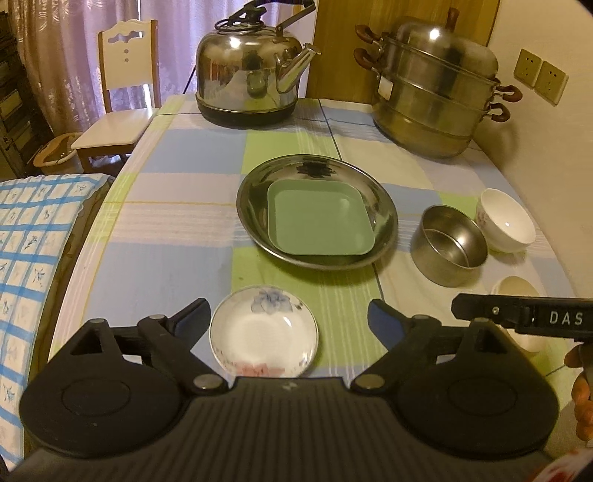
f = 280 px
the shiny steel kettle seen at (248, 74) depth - 441 mm
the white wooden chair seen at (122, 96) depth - 1281 mm
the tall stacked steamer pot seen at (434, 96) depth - 418 mm
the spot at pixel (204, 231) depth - 342 mm
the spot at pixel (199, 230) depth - 341 mm
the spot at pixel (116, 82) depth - 1143 mm
